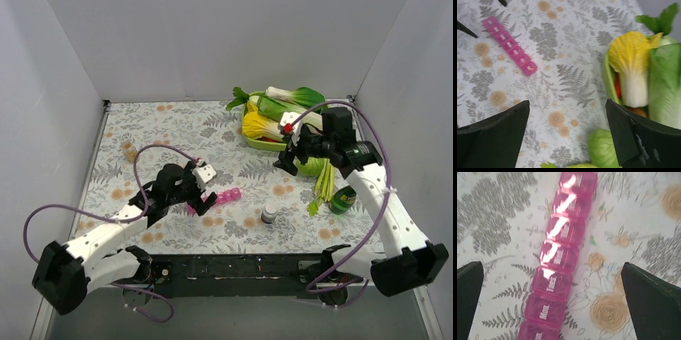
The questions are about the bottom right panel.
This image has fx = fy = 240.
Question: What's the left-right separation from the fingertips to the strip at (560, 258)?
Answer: Right 0.7 centimetres

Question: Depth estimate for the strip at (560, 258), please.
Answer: 24.9 centimetres

